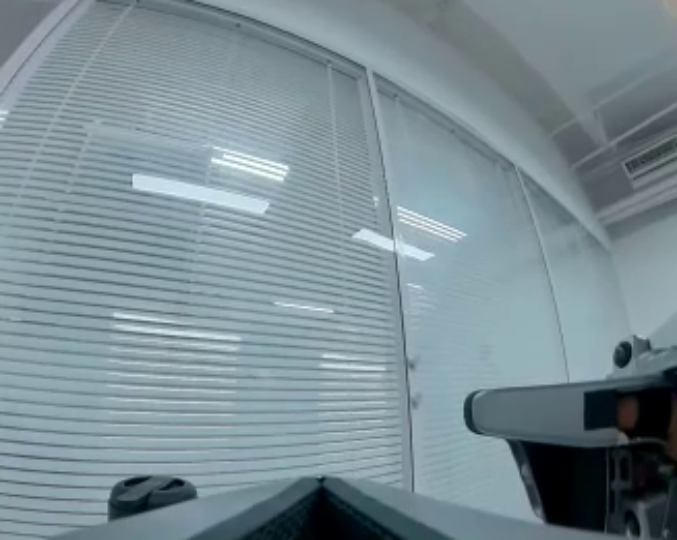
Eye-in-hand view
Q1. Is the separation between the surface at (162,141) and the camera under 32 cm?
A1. no

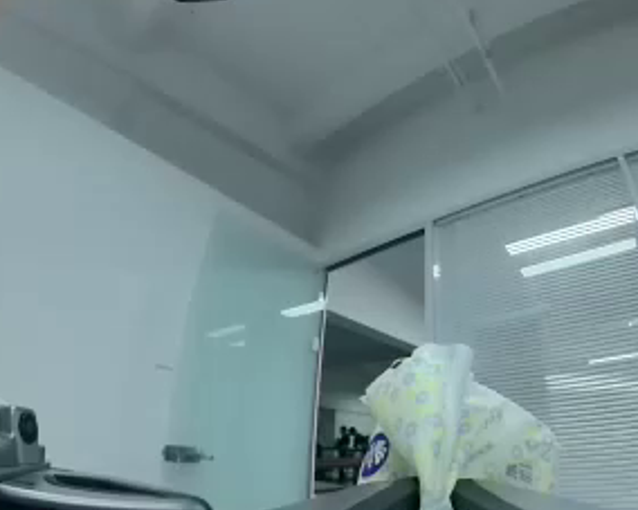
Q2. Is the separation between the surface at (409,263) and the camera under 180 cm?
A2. no

